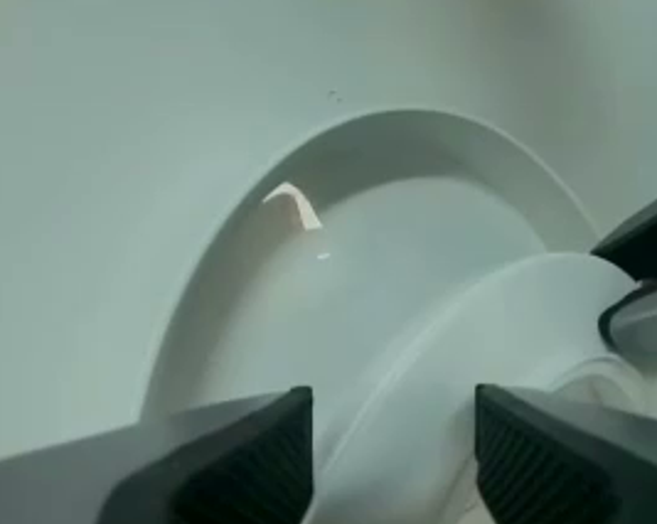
How far away from the viewer does the spot at pixel (530, 441) sit? ~7.0 centimeters
Distance, the spot at pixel (306, 234) to the spot at pixel (102, 198)? ~10.0 centimeters
Compute the norm of the vector from the spot at pixel (121, 195) to the spot at pixel (530, 441). ~18.4 centimeters
Straight-line distance, the spot at pixel (311, 87) to the spot at pixel (171, 87)? ~7.6 centimeters
